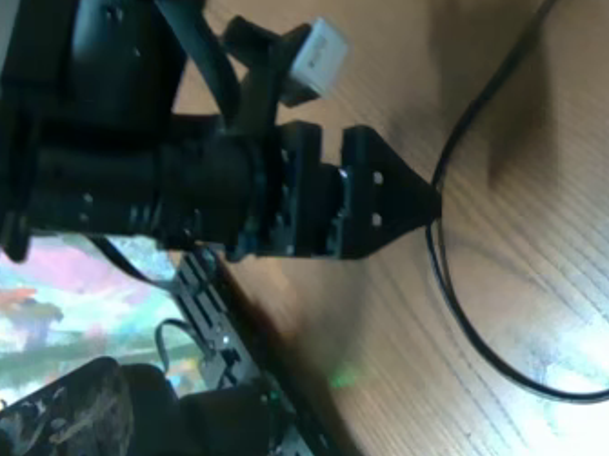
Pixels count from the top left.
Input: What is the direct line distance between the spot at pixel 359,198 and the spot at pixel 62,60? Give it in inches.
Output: 5.4
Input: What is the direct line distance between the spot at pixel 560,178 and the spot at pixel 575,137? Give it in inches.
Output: 1.0
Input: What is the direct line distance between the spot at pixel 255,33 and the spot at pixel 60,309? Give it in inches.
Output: 34.0
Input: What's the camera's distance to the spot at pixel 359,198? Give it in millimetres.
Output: 289
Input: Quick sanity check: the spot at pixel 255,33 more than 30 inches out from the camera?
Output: no
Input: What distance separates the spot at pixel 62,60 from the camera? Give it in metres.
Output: 0.236
